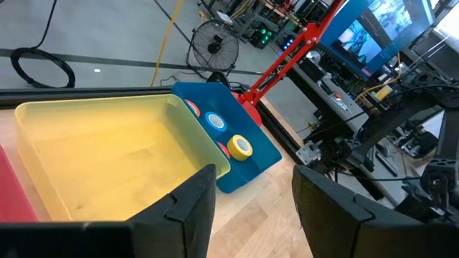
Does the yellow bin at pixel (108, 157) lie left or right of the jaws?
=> left
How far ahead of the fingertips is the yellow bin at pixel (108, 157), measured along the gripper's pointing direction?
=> 9 in
